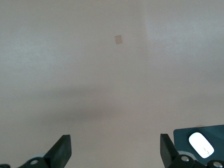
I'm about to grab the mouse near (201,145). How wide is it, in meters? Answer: 0.058 m
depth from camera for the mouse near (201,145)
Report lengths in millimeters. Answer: 563 mm
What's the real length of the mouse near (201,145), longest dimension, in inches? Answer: 4.2 in
